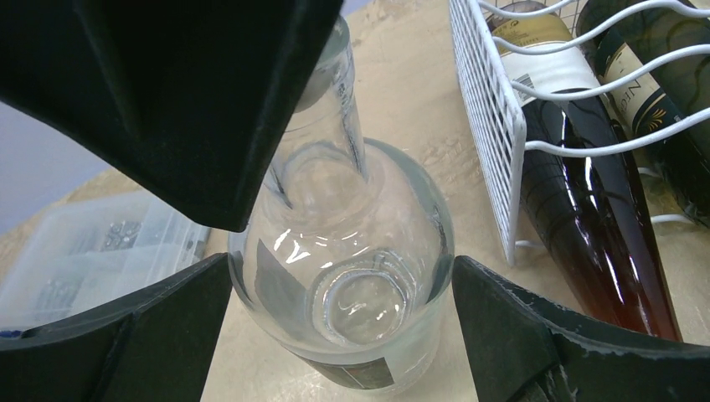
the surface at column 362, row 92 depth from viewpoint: 41.3 cm
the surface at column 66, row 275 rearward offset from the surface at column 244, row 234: 20.8 cm
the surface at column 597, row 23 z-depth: 26.9 cm
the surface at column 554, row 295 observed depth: 24.1 cm
